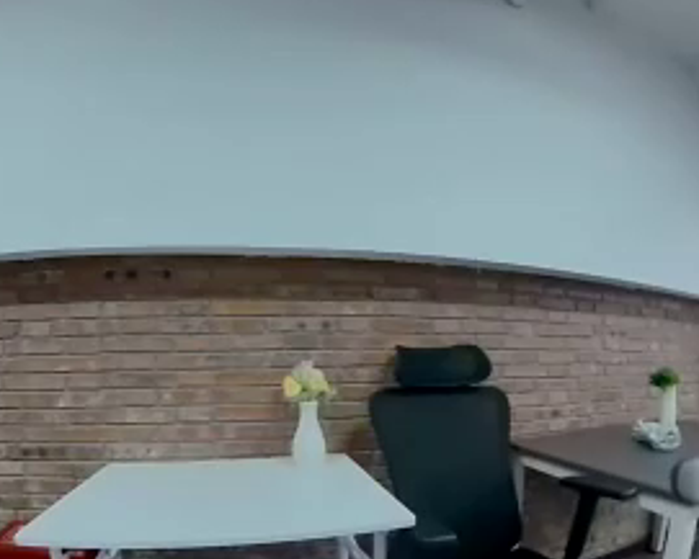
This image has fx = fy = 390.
Input: i need the depth for the black office chair seen at 450,472
Output: 1.13 m.
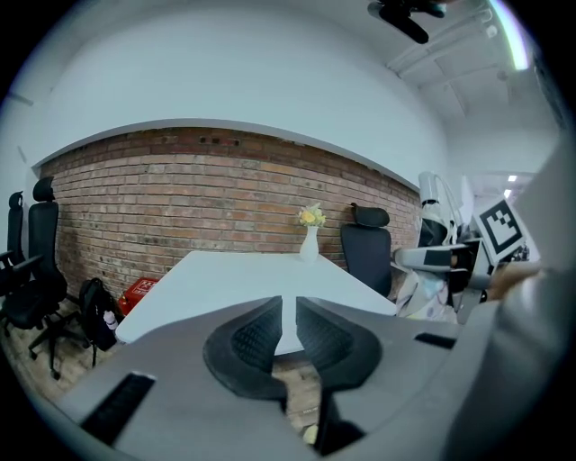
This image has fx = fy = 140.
Input: i need the depth for point 261,287
Output: 0.46 m.
